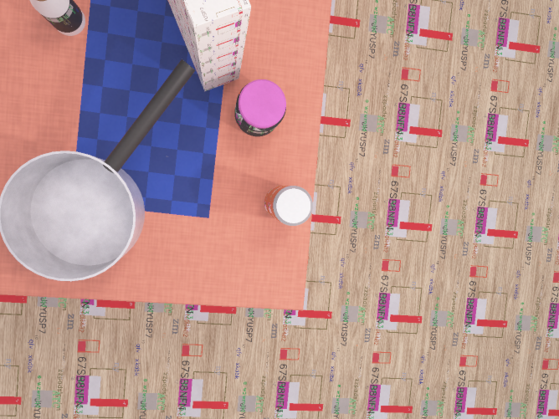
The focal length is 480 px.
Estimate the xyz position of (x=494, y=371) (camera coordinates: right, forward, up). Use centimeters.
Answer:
(68.6, 149.1, -51.6)

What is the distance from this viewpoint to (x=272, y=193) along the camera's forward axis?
0.673m

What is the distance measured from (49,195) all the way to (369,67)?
99.3cm

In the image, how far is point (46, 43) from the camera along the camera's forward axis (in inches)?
27.57

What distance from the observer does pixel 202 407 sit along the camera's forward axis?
1.382m

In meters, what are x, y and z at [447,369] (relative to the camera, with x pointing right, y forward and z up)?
(0.526, 1.470, -0.500)

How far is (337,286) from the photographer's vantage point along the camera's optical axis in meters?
1.414

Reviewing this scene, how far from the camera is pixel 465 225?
1454 mm

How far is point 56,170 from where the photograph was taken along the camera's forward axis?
706 mm

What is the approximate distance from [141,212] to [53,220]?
0.449ft

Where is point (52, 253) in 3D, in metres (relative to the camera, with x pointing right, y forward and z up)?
(-0.336, 0.711, -0.066)

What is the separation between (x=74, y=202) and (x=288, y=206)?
12.89 inches

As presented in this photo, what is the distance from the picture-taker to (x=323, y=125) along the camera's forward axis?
4.543 ft

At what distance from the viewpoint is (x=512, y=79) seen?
57.04 inches

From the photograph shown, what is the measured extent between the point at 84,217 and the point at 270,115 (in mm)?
319

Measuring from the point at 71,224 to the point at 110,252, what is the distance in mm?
69

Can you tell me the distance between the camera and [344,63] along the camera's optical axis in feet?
4.538

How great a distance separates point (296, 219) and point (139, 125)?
0.236m
